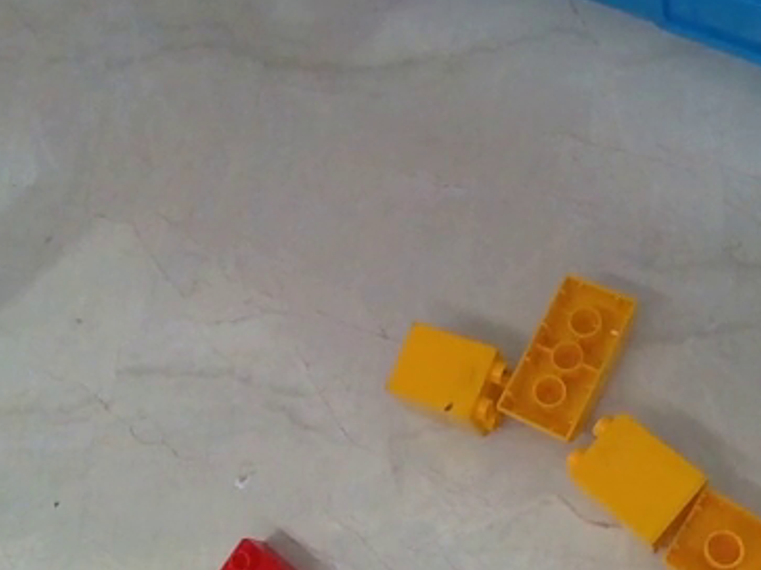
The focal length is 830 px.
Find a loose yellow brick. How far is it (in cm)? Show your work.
Pixel: (569, 357)
Edges: (534, 427), (607, 288)
Span in pixels = √((607 - 534)² + (427 - 288)²) = 157 px
Actual span ≈ 6.4 cm
Distance = focal length · actual span / span in pixels = 830 · 6.4 / 157 = 33.8 cm
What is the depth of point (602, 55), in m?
0.399
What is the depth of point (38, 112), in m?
0.505
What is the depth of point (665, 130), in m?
0.374
